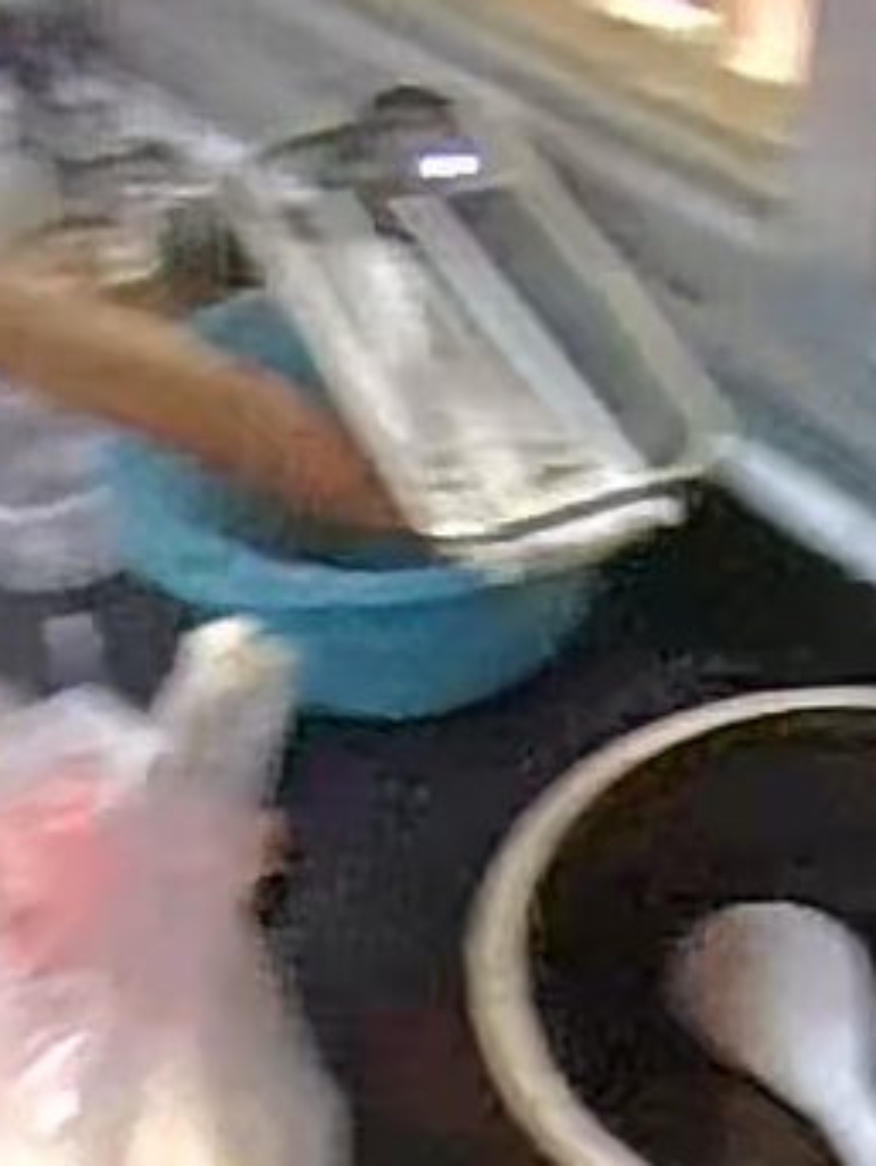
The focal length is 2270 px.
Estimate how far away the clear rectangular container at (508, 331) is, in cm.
92.9
